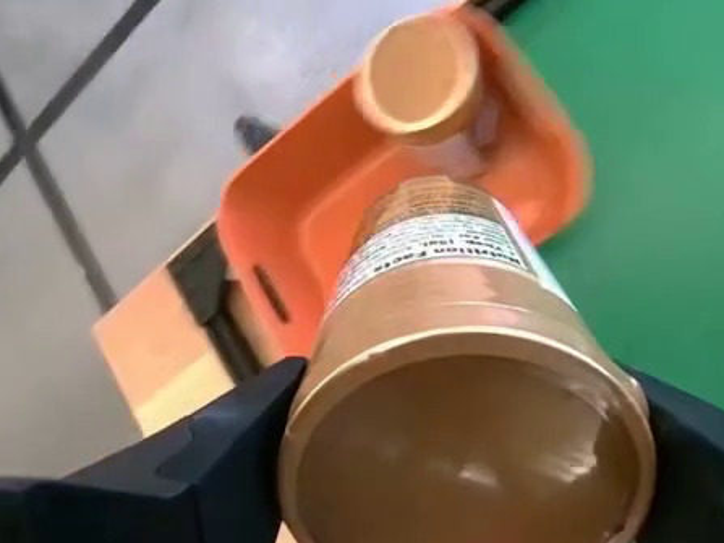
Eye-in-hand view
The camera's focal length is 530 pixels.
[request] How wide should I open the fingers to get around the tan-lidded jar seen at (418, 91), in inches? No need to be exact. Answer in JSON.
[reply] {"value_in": 2}
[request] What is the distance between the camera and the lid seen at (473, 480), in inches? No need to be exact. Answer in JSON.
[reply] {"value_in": 3}
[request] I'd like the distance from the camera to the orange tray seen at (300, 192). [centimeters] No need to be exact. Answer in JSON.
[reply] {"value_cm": 38}
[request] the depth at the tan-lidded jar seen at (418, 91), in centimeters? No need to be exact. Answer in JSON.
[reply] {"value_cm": 26}
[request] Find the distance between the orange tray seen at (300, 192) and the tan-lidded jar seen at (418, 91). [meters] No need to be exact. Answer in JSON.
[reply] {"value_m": 0.14}
